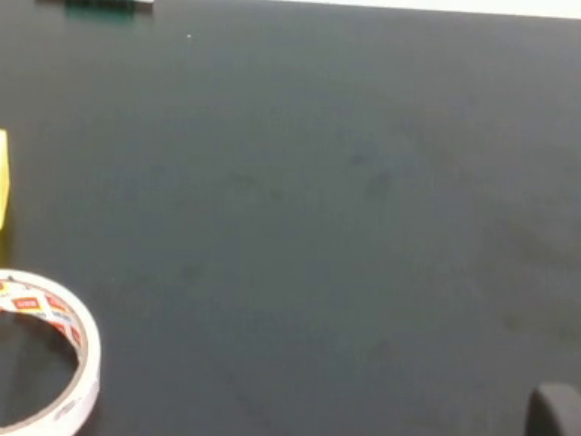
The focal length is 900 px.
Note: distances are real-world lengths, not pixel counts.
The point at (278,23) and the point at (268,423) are 13.6in apart.
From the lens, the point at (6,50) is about 22.2in away.
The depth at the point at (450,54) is 25.5in.
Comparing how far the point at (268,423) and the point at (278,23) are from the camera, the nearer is the point at (268,423).
